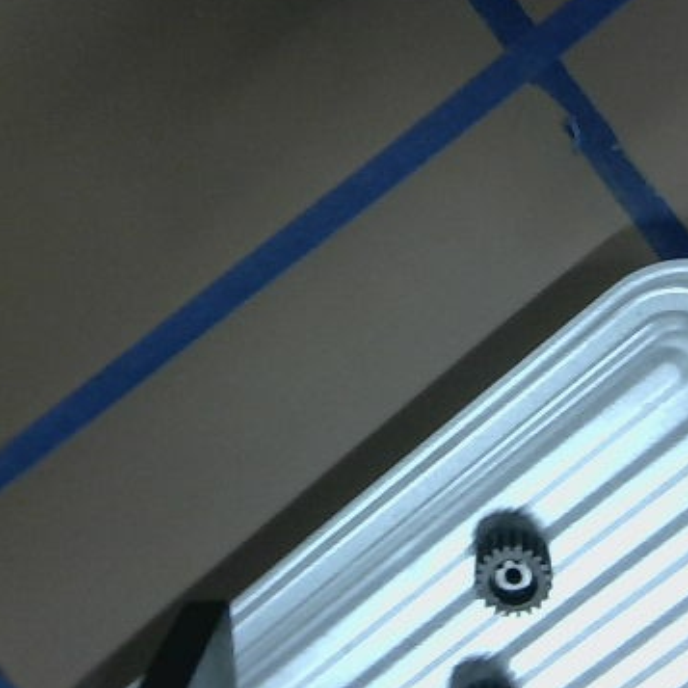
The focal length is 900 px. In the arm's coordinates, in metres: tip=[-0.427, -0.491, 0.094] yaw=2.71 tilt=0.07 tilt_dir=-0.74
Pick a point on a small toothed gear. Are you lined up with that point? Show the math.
Small toothed gear: pixel (513, 555)
Spot straight below the gripper: (498, 474)
Error right in the picture ≈ 0.003 m
Error up in the picture ≈ -0.019 m
Picture right, in the arm's axes = (cos(yaw), sin(yaw)) = (cos(2.71), sin(2.71)) = (-0.908, 0.418)
Picture up, in the arm's axes = (-sin(yaw), cos(yaw)) = (-0.418, -0.908)
Move = error right × picture right + error up × picture up = 0.003 × (-0.908, 0.418) + (-0.019) × (-0.418, -0.908) = (0.005, 0.019) m
New position = tip + move = (-0.427, -0.491) + (0.005, 0.019) = (-0.422, -0.472) m
Length of the move = √(0.005² + 0.019²) = 0.01965 m
Lined up (within 0.02 m)? 0.01965 < 0.02, so yes
